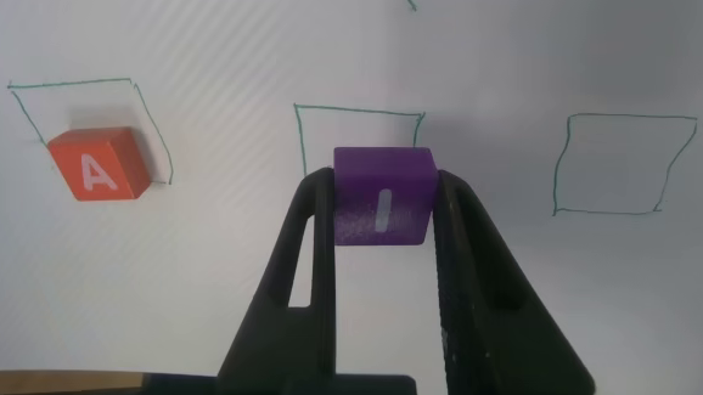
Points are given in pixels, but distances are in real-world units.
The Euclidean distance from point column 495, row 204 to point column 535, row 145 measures three centimetres.
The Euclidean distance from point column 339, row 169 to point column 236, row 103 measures seven centimetres.
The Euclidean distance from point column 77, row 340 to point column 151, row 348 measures five centimetres.
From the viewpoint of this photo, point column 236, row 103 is sixteen centimetres away.
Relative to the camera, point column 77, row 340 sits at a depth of twenty-six centimetres.
